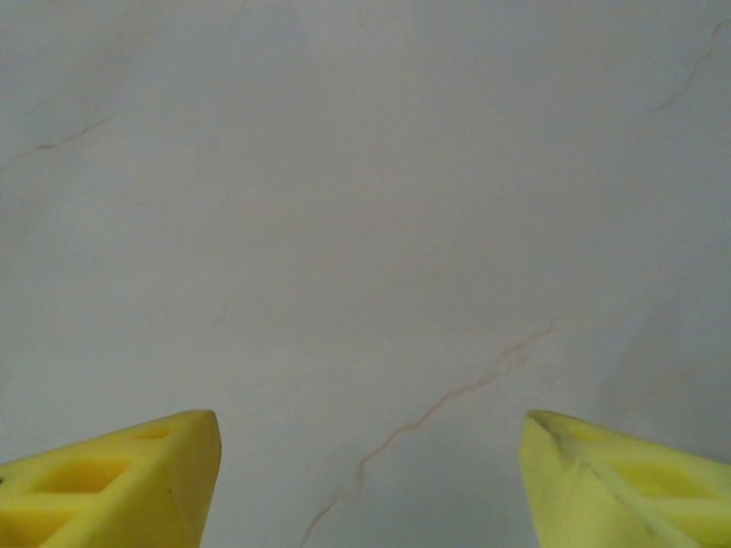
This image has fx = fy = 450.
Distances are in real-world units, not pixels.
1. What's the distance between the spot at pixel (354, 416) and the spot at pixel (612, 175)?
around 16.5 cm
2. Need depth of the spot at pixel (316, 389) from the camera.
around 19.3 cm
3. Quick one: depth of the spot at pixel (691, 448)?
around 16.8 cm
4. Tell me if the spot at pixel (666, 285) is farther away than the spot at pixel (704, 29).
no
5. Out of the spot at pixel (612, 175) and the spot at pixel (481, 412), which one is the farther away?
the spot at pixel (612, 175)
